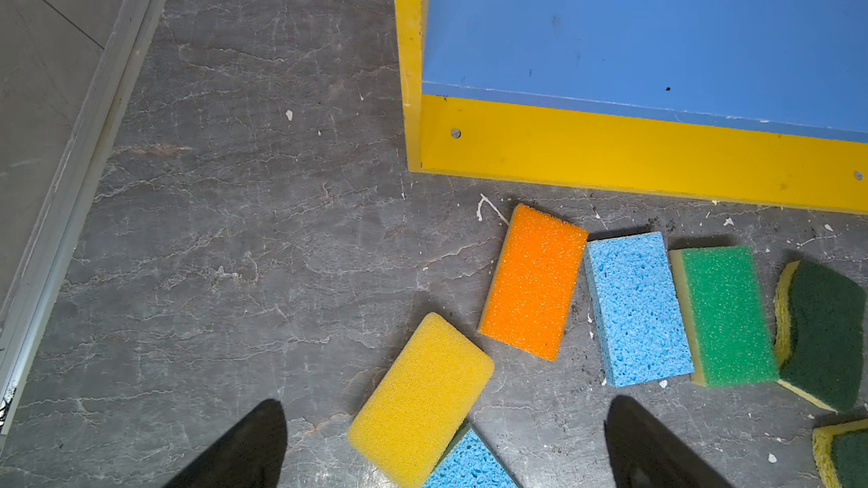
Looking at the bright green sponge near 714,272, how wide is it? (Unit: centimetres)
~7.2 cm
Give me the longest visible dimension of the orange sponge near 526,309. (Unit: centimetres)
~11.3 cm
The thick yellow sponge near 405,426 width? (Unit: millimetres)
~70 mm
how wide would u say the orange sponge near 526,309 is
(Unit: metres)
~0.070 m
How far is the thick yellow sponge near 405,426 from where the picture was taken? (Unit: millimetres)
~272 mm
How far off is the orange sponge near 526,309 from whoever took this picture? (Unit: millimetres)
~303 mm
